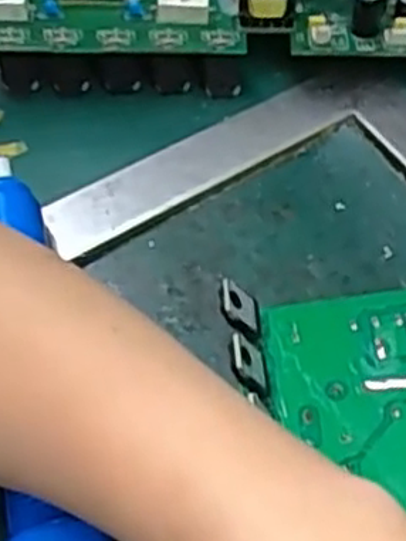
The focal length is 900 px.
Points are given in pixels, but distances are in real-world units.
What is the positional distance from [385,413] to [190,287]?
10.2 centimetres

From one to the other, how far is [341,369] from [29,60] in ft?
0.66

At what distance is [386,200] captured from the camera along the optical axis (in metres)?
0.37

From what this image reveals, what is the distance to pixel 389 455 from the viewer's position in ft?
0.94

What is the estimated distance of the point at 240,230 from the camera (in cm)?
37.5

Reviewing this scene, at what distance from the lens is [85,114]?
16.26 inches

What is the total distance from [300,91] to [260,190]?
5.7 centimetres

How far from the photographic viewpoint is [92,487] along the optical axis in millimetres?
234

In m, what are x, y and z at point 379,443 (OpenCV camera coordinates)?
(0.057, 0.056, 0.288)

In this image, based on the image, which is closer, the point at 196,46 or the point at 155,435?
the point at 155,435

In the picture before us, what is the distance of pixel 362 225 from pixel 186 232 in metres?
0.07

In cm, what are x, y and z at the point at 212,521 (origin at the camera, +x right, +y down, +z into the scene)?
(0.2, 5.9, 21.5)

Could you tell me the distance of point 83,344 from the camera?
0.25 metres

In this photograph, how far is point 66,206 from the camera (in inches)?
14.92

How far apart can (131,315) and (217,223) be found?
125mm

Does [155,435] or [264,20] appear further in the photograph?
[264,20]

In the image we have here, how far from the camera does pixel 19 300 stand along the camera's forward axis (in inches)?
10.09

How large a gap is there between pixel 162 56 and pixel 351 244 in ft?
0.39

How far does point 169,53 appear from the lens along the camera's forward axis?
395 mm

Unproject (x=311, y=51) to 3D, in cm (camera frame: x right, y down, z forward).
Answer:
(4.8, -9.7, 39.5)
